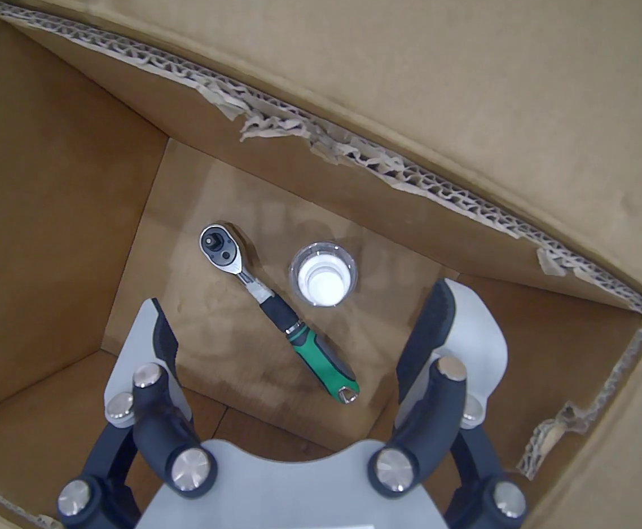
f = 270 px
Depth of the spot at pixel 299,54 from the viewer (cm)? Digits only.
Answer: 8.0
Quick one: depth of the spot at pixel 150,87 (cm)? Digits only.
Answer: 10.9
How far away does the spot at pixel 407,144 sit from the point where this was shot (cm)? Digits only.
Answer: 8.7
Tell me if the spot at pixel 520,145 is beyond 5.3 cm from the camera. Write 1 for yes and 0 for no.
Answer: 1
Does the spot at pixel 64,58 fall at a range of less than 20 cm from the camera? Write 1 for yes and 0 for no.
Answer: 1
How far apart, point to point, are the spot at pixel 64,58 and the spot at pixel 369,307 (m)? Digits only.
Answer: 0.261
